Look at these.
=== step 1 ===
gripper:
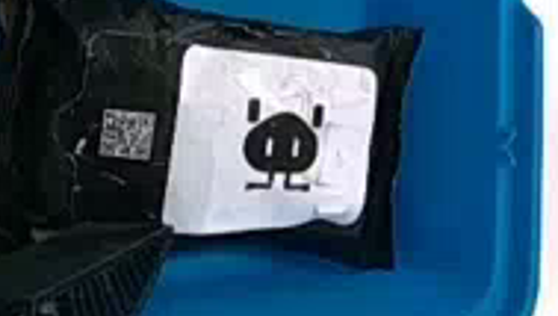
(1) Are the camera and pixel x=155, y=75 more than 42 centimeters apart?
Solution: No
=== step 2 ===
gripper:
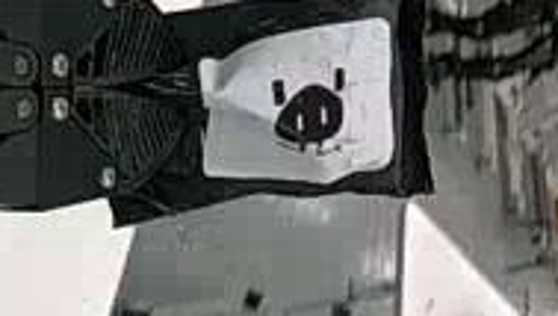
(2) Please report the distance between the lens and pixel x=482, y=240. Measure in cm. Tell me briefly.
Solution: The distance from the camera to pixel x=482, y=240 is 372.8 centimeters.
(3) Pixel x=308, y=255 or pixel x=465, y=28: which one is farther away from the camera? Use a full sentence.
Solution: Between pixel x=308, y=255 and pixel x=465, y=28, the more distant from the lens is pixel x=465, y=28.
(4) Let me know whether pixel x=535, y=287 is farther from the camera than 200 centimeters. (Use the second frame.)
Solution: Yes
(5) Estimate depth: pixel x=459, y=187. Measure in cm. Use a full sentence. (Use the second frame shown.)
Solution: The distance from the camera to pixel x=459, y=187 comes out to 354.4 centimeters.
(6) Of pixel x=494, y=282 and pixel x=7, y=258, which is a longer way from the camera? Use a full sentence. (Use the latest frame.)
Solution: Looking at pixel x=494, y=282 and pixel x=7, y=258, the one further back is pixel x=494, y=282.
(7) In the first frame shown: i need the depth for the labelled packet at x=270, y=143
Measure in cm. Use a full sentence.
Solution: The photo places the labelled packet at x=270, y=143 at a depth of 20.1 centimeters.
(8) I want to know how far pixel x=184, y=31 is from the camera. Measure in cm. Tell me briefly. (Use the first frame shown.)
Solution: The z-distance from the camera to pixel x=184, y=31 is 19.1 centimeters.
